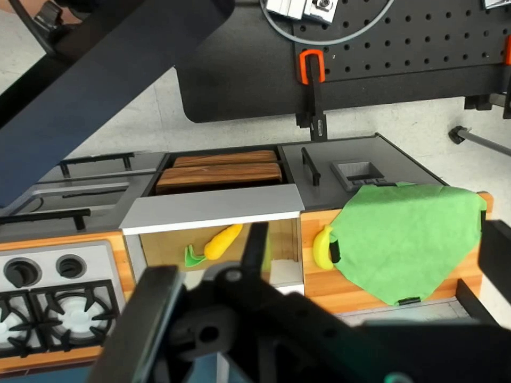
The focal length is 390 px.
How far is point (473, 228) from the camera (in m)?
0.83
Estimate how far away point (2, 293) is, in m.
0.69
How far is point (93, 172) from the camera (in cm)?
107.5
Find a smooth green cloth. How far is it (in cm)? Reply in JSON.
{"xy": [407, 227], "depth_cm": 79.6}
